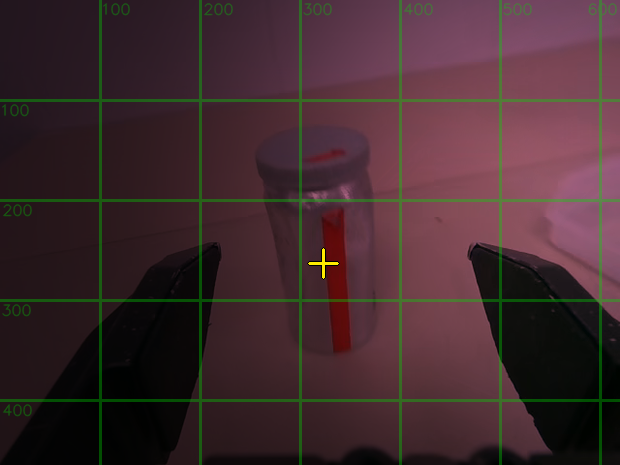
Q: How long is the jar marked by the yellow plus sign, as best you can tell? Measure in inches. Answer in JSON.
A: {"result_in": 4.5}
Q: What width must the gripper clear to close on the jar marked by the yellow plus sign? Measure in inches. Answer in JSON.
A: {"result_in": 1.9}
